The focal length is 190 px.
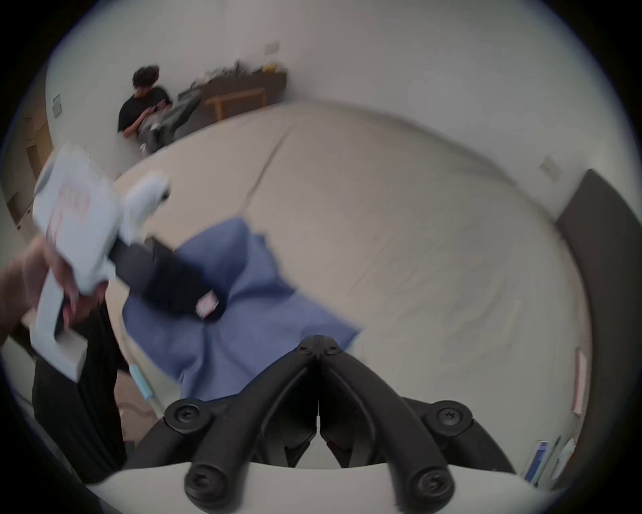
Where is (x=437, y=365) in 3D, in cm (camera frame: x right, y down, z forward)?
(14.8, 13.8, 18.7)

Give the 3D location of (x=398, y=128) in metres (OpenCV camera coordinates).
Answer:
(0.387, -0.642, 0.756)

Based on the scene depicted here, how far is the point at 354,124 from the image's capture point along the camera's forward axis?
2.282 ft

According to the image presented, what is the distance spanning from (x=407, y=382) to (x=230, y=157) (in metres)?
0.63

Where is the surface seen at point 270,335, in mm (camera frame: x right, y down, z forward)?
(-55, 85, 190)

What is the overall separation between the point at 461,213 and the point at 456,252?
0.503 ft

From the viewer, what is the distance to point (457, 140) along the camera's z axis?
2.646 ft

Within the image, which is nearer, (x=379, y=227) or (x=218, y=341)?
(x=218, y=341)

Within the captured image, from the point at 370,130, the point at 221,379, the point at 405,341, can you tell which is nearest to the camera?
the point at 221,379

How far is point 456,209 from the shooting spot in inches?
14.92

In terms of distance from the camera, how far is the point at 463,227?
1.122 ft

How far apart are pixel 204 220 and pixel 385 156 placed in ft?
1.68

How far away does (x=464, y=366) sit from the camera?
182 mm

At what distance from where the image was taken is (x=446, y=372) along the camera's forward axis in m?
0.18

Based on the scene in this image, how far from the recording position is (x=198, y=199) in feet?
1.12

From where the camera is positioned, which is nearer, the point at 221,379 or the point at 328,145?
the point at 221,379

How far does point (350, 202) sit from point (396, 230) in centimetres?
10.1

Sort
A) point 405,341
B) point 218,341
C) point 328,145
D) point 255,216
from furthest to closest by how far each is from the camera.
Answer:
point 328,145, point 255,216, point 405,341, point 218,341

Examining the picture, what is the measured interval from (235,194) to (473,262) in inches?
19.39

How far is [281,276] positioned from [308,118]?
809 millimetres

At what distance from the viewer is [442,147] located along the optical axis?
688 millimetres

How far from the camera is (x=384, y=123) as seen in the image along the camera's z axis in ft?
2.58

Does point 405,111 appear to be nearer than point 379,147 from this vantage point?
No
